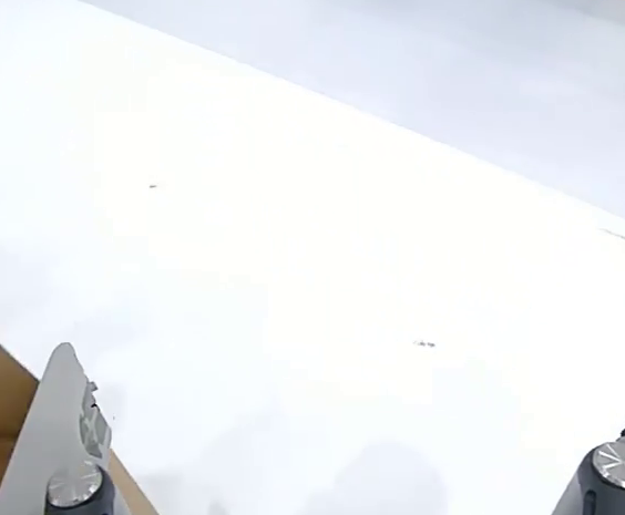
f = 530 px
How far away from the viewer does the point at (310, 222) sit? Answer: 300 mm or so.
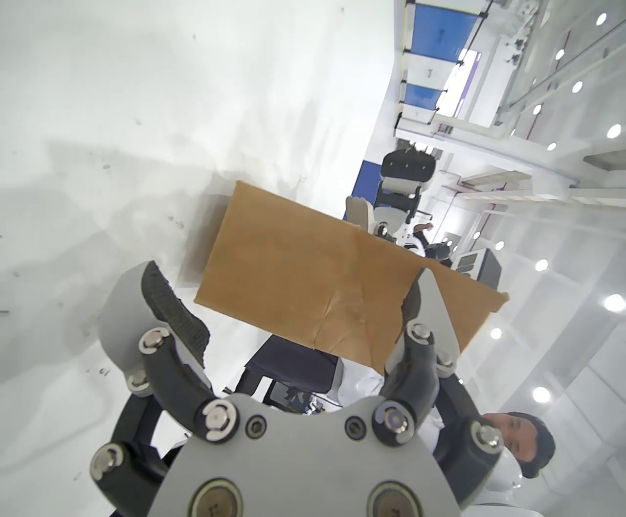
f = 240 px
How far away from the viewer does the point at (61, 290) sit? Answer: 89 mm or so.
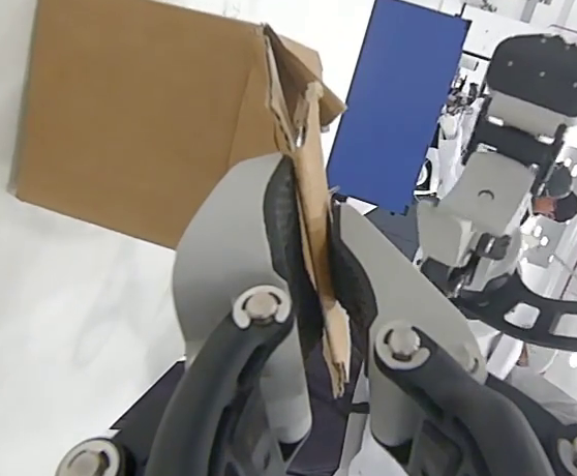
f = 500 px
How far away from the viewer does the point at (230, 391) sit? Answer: 80 mm or so.
